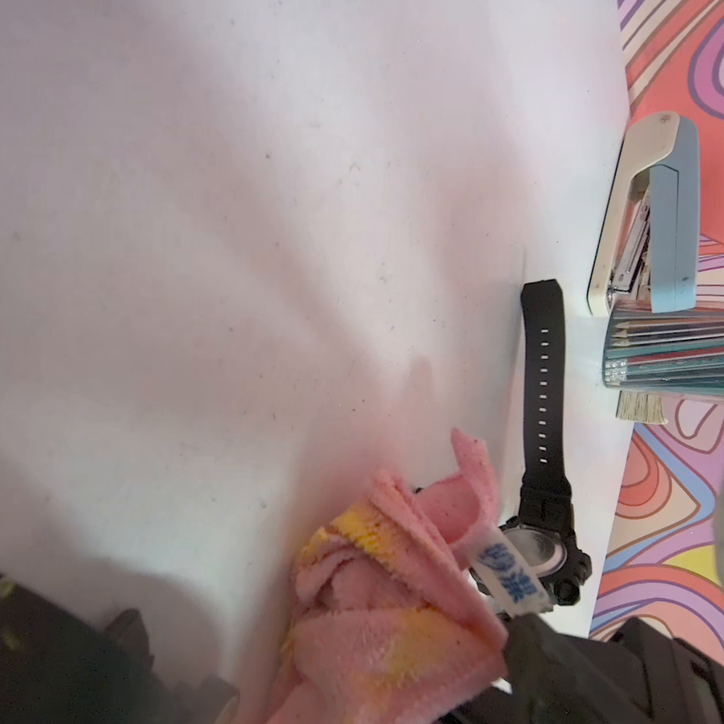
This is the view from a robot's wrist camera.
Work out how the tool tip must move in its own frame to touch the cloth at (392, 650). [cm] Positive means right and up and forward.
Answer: [+1.8, -2.2, +1.3]
